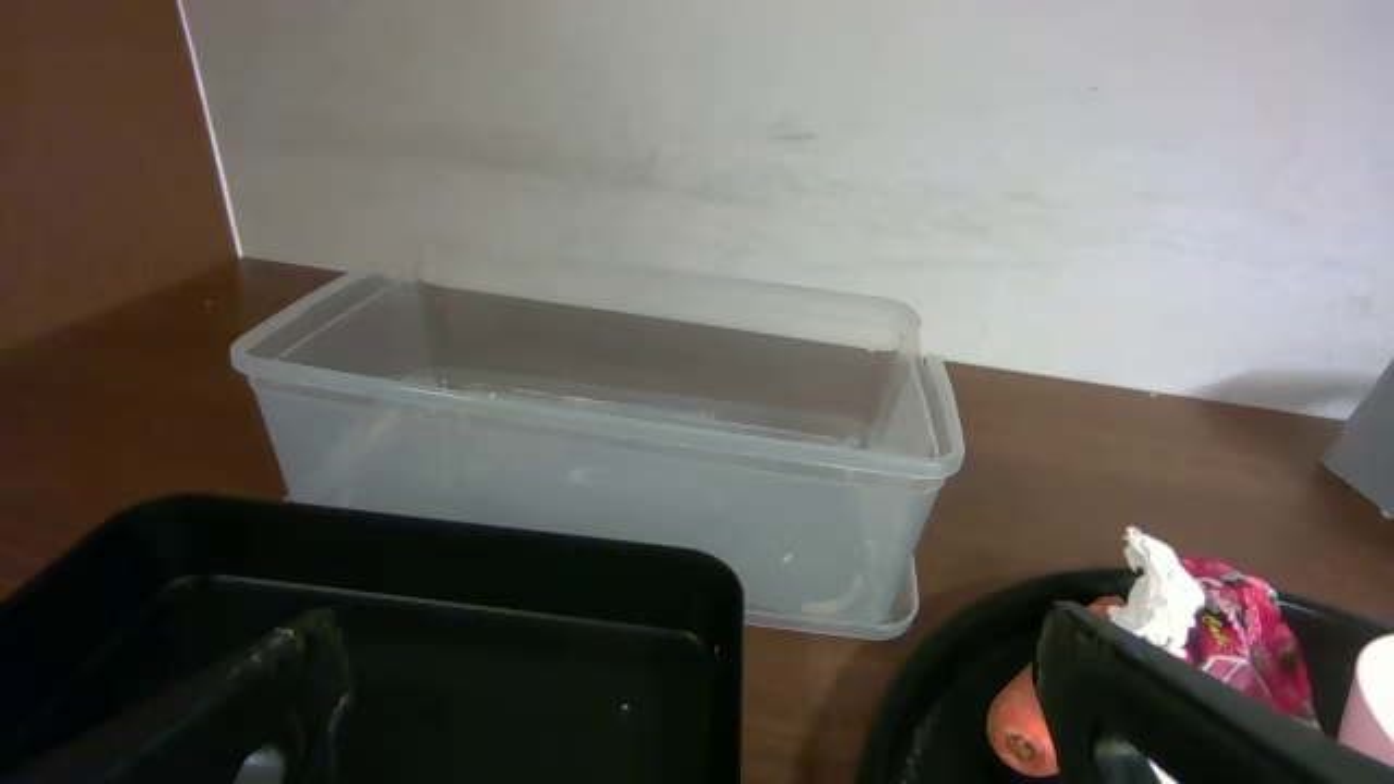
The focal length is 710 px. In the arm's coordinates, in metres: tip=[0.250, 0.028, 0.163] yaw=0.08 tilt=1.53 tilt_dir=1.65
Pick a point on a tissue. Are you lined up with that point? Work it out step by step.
Tissue: pixel (1162, 593)
Spot straight below the gripper: below the image
Error right in the image ≈ 0.210 m
Error up in the image ≈ 0.157 m
Image right, in the arm's axes = (cos(yaw), sin(yaw)) = (cos(0.08), sin(0.08)) = (0.997, 0.080)
Image up, in the arm's axes = (-sin(yaw), cos(yaw)) = (-0.080, 0.997)
Move = error right · image right + error up · image up = 0.210 · (0.997, 0.080) + 0.157 · (-0.080, 0.997) = (0.197, 0.173) m
Target = tip + move = (0.250, 0.028) + (0.197, 0.173) = (0.447, 0.201) m
Distance to move = √(0.197² + 0.173²) = 0.262 m
Lined up (within 0.02 m)? 0.262 ≥ 0.02, so no
